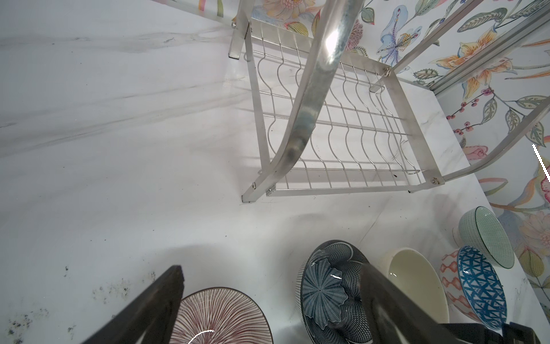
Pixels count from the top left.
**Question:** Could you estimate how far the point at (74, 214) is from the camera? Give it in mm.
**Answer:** ~201 mm.

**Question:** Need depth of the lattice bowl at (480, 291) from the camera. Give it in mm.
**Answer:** ~357 mm.

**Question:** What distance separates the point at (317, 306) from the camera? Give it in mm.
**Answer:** ~251 mm.

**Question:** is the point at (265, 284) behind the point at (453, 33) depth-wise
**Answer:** Nope.

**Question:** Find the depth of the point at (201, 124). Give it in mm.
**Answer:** ~295 mm.

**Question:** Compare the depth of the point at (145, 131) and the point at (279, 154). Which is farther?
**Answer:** The point at (145, 131).

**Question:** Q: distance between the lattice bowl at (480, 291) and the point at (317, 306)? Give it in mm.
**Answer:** ~348 mm.

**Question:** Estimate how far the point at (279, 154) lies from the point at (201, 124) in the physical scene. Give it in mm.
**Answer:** ~176 mm.

